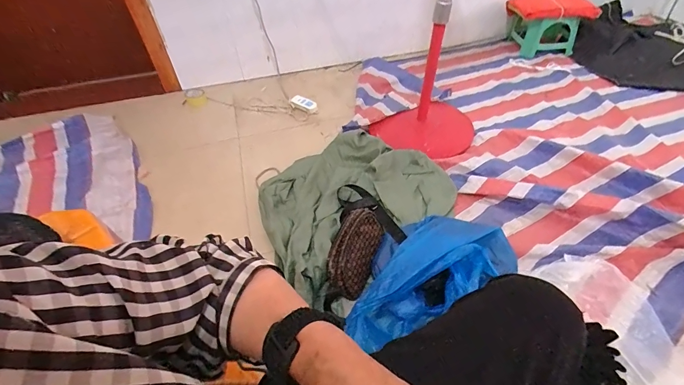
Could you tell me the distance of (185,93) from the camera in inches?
81.38

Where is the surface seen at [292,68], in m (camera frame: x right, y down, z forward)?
(-0.304, -0.763, 2.156)

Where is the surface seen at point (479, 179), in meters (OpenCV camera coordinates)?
(0.457, -0.043, 1.162)

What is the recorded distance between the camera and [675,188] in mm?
1063

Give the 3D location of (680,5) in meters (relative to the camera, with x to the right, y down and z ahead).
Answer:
(1.931, -1.068, 1.993)

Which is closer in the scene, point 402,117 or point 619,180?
point 619,180

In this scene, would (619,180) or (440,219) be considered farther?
(619,180)

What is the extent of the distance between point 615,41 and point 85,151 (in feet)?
8.73

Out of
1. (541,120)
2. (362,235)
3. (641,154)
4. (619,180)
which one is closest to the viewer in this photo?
(362,235)

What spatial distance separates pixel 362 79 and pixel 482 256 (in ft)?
4.01

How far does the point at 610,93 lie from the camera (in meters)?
1.59

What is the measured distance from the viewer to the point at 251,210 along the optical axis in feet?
5.07

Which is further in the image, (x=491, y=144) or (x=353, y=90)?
(x=353, y=90)

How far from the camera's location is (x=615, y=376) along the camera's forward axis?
73.5 centimetres

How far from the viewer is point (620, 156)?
49.98 inches

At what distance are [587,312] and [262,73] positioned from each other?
226.5 cm

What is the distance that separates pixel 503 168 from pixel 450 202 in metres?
0.24

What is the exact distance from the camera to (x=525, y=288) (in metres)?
0.43

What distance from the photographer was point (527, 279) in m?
0.43

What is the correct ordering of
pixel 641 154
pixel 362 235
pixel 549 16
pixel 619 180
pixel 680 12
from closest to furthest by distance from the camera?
pixel 362 235, pixel 619 180, pixel 641 154, pixel 549 16, pixel 680 12

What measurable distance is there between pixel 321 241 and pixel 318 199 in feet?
0.65

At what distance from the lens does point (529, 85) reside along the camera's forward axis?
67.07 inches

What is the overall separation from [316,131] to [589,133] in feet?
3.64
